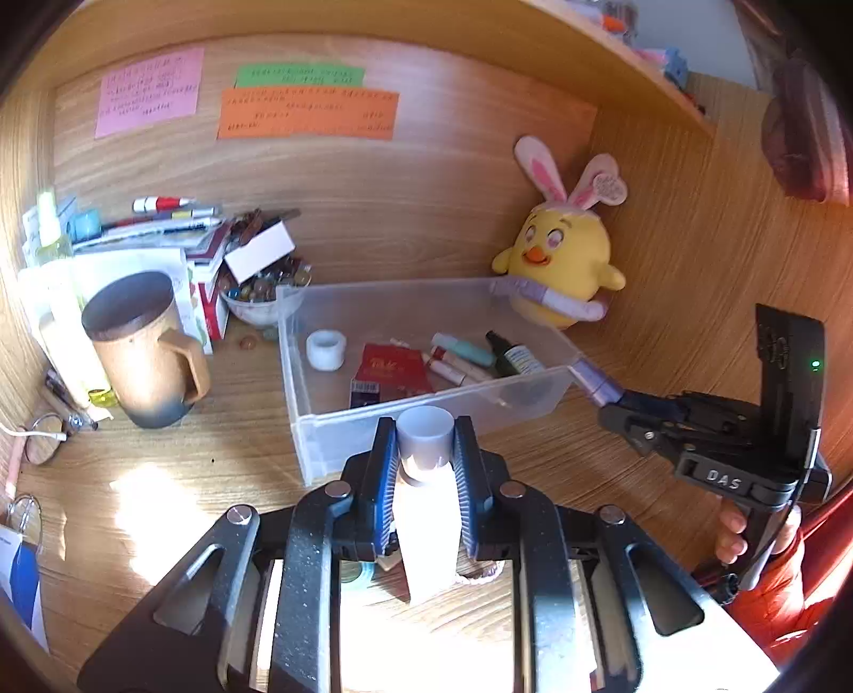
Query: If this were one lens of a stereo pair, which would show the smaller disparity between left and right images: the grey cap at column 424, row 434 or the white roll?
Result: The white roll
Query: To give the grey cap at column 424, row 434 more sideways clearance from the yellow plush chick, which way should the grey cap at column 424, row 434 be slid in the image, right or left?
Result: Left
Query: Suppose the yellow plush chick was accidentally set down in the white roll's spot. To return it, should it go right or left in this view?
Result: Right
Query: By the rule that equal-sized things look smaller with distance, which of two equal-sized objects at these positions would seem largest, the grey cap at column 424, row 434 or the yellow plush chick?
Result: The grey cap
